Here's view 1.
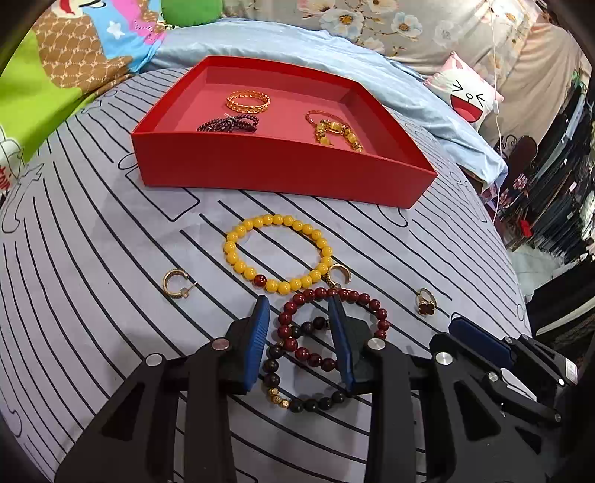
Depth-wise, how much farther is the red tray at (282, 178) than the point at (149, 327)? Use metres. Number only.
0.058
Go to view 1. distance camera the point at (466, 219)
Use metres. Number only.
0.240
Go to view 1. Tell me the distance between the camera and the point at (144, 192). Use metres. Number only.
0.143
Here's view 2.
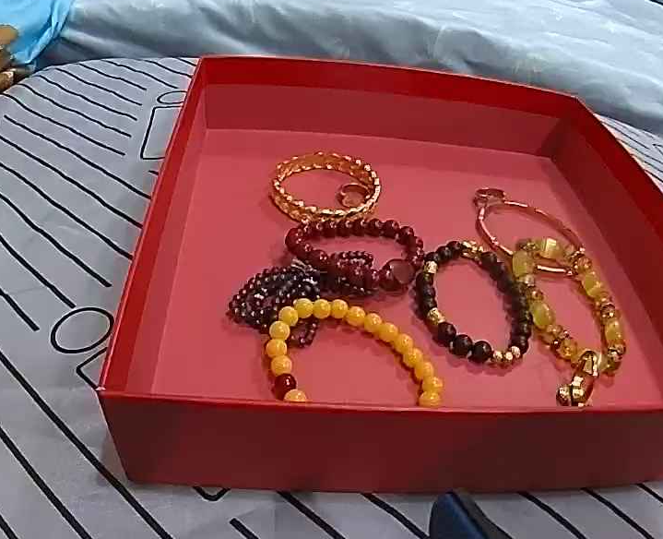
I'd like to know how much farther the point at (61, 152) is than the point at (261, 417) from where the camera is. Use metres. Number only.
0.172
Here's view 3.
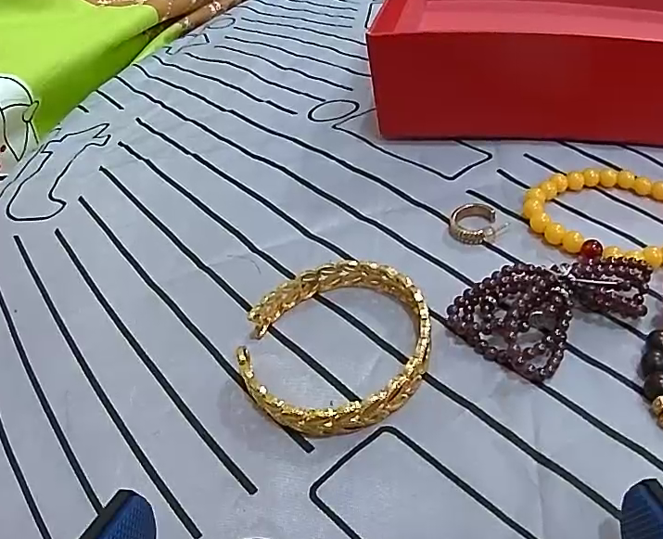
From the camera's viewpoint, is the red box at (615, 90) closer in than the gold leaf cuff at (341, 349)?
No
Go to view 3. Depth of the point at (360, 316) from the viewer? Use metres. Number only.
0.174
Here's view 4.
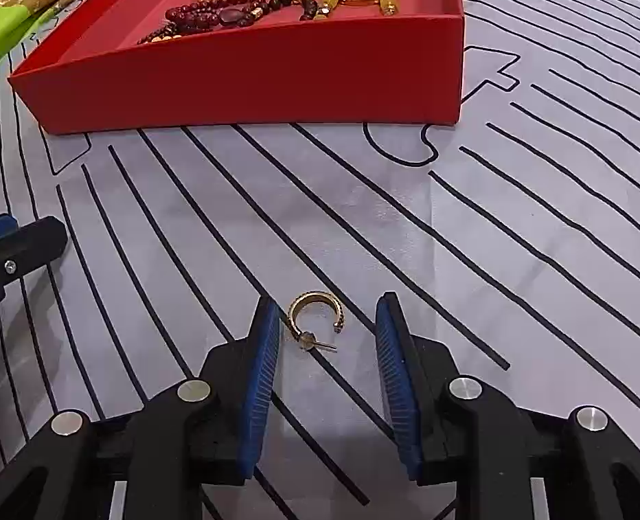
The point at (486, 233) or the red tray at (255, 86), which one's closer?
point at (486, 233)
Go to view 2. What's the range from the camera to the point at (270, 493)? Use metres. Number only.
0.167
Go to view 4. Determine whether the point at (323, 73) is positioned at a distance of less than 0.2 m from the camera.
Yes
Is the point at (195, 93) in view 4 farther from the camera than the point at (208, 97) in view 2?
No
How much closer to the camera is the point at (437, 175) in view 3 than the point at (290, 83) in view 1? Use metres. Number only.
0.067
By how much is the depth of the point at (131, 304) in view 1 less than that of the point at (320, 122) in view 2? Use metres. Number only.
0.237
